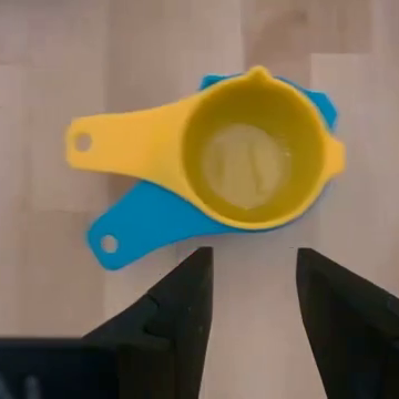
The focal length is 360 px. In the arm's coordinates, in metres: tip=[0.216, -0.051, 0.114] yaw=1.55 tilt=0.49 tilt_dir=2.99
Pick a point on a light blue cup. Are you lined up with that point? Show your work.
Light blue cup: pixel (134, 223)
Spot straight below the gripper: (225, 254)
Gap right in the image ≈ -0.051 m
Gap up in the image ≈ 0.017 m
Image right, in the arm's axes = (cos(yaw), sin(yaw)) = (cos(1.55), sin(1.55)) = (0.021, 1.000)
Image up, in the arm's axes = (-sin(yaw), cos(yaw)) = (-1.000, 0.021)
Move = gap right × image right + gap up × image up = -0.051 × (0.021, 1.000) + 0.017 × (-1.000, 0.021) = (-0.018, -0.051) m
Target = tip + move = (0.216, -0.051) + (-0.018, -0.051) = (0.198, -0.102) m
Distance to move = √((-0.018)² + (-0.051)²) = 0.054 m
Lined up (within 0.02 m)? 0.054 ≥ 0.02, so no
